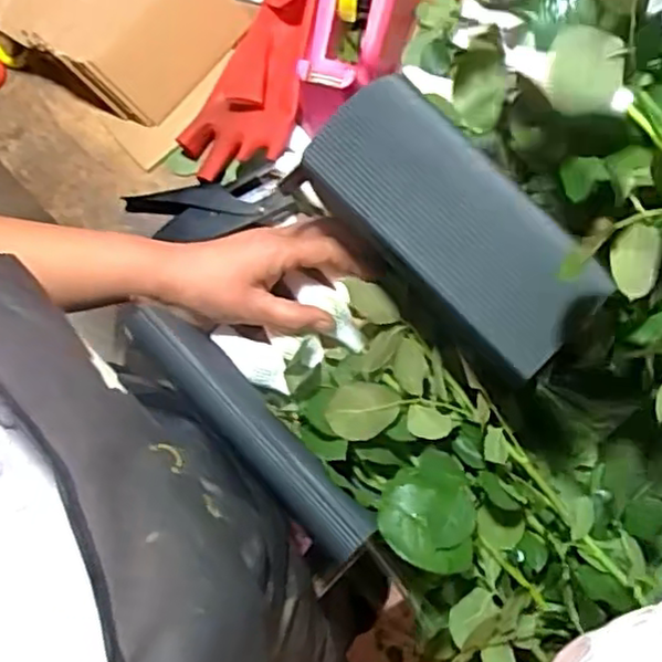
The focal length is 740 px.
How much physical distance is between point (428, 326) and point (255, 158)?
248 millimetres

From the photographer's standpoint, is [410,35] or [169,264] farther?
[410,35]

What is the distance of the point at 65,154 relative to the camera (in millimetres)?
757

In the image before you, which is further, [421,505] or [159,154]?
[159,154]

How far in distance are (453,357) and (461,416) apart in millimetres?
46

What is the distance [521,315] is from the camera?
464 millimetres

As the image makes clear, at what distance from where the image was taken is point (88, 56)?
2.293 feet

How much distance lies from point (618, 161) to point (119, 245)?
34.6cm

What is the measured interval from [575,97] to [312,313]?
0.835 feet

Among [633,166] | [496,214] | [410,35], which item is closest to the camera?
[633,166]

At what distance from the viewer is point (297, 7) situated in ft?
2.381

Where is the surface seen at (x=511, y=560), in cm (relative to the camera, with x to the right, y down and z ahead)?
(13.7, 17.1, 54.2)

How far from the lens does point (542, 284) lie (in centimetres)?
46.2

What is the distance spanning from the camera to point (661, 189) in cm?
37.7

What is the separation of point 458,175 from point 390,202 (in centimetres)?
4.9

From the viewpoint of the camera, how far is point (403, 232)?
493mm

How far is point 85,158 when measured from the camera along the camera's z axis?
0.746 metres

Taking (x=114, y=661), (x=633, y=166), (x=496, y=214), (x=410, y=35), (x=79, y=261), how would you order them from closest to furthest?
(x=114, y=661)
(x=633, y=166)
(x=496, y=214)
(x=79, y=261)
(x=410, y=35)

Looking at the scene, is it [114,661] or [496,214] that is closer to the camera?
[114,661]

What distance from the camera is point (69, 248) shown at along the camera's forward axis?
0.545m

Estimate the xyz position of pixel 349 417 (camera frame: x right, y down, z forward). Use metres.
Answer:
(0.017, 0.061, 0.531)

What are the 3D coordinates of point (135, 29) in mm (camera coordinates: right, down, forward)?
(-173, -278, 705)

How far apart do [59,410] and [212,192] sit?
0.414 metres
